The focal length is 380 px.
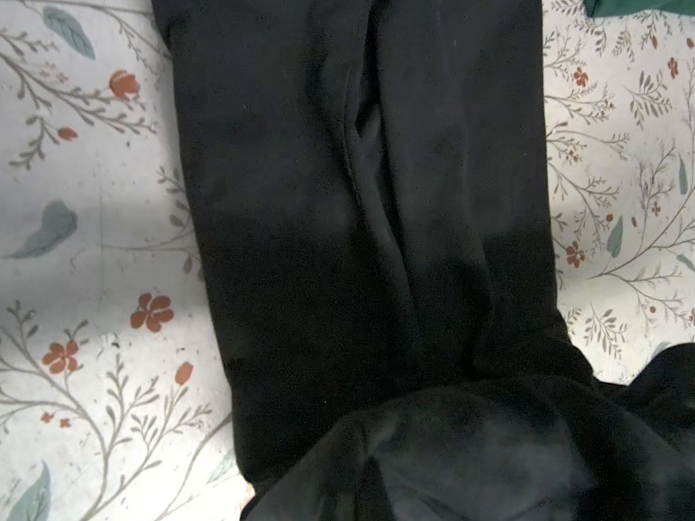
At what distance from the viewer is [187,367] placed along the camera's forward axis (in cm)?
17.7

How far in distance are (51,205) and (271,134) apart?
9.5 cm

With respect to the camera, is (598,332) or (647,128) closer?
(598,332)

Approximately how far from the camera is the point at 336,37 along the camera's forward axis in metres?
0.190

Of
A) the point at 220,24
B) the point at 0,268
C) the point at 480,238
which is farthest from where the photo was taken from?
the point at 480,238

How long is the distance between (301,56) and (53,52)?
10.4cm

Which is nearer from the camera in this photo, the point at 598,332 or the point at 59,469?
the point at 59,469

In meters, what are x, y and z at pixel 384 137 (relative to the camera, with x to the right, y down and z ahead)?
(0.020, -0.060, 0.202)

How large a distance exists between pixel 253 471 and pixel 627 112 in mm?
369

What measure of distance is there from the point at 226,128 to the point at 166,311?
82 millimetres

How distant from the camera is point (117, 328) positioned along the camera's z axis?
0.167 meters

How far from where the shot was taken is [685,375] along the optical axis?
0.163 m

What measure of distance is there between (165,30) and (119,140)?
4.9cm

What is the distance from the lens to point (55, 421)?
0.517 feet

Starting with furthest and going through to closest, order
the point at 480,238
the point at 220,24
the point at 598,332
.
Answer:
the point at 598,332
the point at 480,238
the point at 220,24

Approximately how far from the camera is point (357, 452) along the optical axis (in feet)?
0.310

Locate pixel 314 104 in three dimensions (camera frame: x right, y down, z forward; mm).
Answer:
(-16, -72, 190)

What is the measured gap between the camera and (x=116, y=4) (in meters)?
0.170

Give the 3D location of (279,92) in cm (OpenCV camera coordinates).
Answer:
(-3.2, -7.5, 18.5)

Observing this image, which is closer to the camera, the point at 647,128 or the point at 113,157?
the point at 113,157

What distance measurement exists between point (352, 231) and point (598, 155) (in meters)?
0.228

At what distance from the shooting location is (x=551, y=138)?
277 mm

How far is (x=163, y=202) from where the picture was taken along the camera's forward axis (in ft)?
0.574
